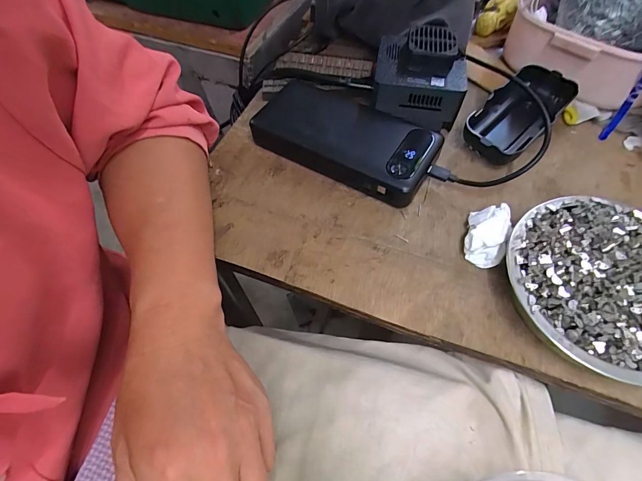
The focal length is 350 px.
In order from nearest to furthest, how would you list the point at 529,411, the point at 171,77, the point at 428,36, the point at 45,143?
1. the point at 45,143
2. the point at 529,411
3. the point at 171,77
4. the point at 428,36

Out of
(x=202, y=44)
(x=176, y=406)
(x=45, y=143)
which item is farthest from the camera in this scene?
(x=202, y=44)

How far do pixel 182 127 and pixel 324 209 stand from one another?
122 millimetres

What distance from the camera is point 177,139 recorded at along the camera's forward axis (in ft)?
0.840

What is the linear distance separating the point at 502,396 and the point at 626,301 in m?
0.091

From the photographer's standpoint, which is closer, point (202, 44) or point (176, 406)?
point (176, 406)

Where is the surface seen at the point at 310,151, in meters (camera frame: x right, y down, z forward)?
(-0.008, -0.071, 0.285)

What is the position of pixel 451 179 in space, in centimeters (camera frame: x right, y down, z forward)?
(10.1, -4.8, 27.5)

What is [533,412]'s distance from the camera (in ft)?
0.766

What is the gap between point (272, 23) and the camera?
1.548 feet

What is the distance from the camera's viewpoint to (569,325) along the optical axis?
206 millimetres

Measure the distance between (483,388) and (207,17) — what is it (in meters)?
0.555

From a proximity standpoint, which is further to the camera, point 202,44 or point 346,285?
point 202,44

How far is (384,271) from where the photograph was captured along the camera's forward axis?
252 mm

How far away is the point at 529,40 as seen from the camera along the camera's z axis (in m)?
0.315

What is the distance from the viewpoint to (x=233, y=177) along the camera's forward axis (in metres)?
0.302

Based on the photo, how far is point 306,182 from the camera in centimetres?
29.6

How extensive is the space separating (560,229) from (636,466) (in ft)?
0.494

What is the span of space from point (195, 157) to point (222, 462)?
20.3cm

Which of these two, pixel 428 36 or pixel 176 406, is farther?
pixel 428 36

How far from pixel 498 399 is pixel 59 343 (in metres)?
0.291

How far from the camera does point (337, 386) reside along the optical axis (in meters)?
0.239

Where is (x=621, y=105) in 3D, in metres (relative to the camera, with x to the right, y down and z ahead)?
(0.257, -0.116, 0.303)
